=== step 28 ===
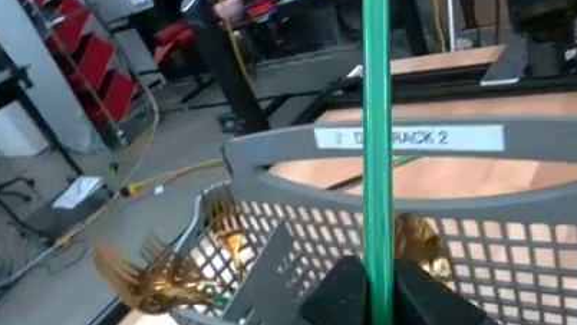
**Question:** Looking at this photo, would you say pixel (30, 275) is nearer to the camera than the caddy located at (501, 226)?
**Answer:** no

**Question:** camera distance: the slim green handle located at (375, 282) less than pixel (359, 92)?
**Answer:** yes

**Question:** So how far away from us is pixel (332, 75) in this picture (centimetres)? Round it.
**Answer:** 357 cm

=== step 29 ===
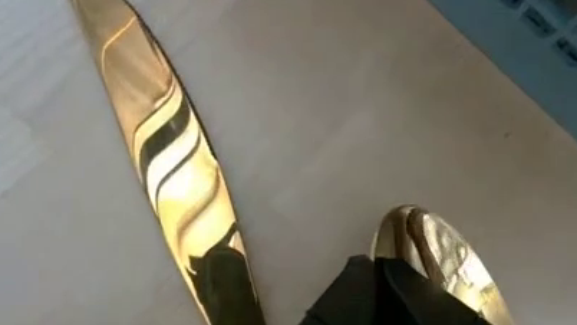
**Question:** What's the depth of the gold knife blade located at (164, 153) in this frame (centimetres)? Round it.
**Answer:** 12 cm

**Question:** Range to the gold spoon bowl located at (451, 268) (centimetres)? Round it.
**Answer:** 11 cm

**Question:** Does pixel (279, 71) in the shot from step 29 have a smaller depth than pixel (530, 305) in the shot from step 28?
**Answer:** yes

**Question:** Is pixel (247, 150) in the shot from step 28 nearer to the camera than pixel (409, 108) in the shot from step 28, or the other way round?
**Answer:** pixel (247, 150) in the shot from step 28

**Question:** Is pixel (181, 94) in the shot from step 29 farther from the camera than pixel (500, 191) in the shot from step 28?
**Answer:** no

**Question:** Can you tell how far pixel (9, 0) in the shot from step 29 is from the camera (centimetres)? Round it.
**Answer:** 13 cm

